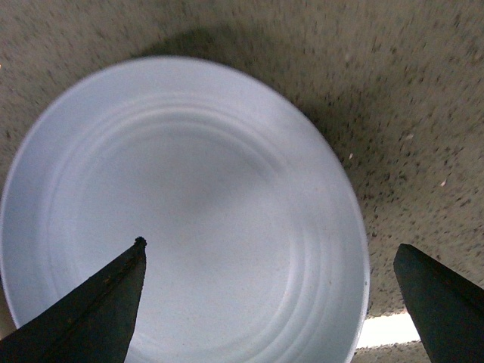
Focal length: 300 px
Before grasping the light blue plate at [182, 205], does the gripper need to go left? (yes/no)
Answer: Yes
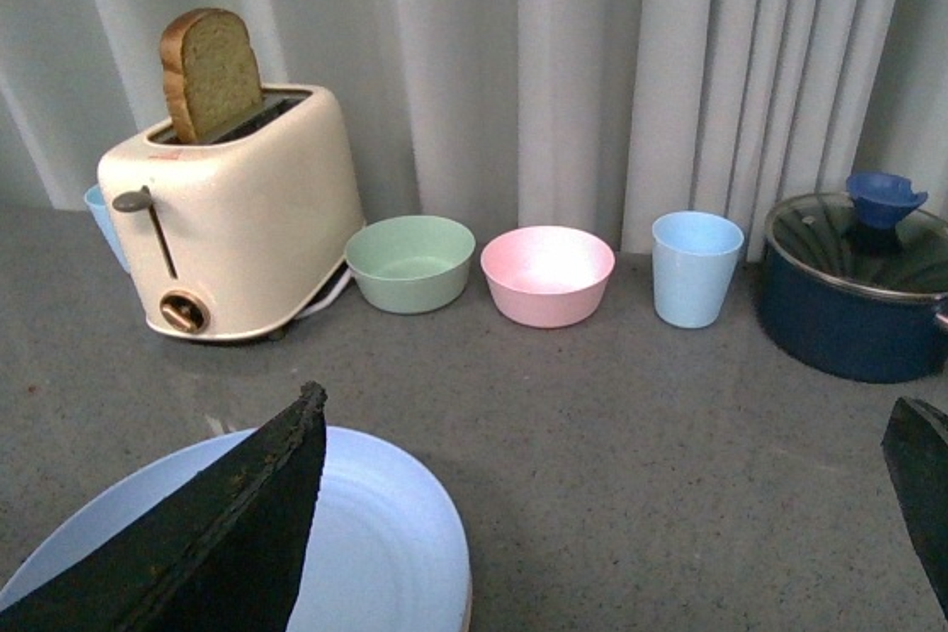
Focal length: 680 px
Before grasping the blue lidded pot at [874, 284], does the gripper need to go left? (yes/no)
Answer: No
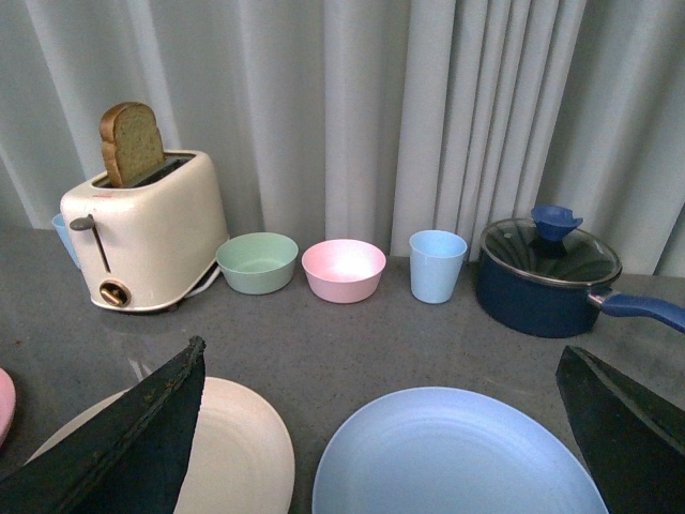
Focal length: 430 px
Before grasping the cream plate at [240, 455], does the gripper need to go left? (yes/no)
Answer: Yes
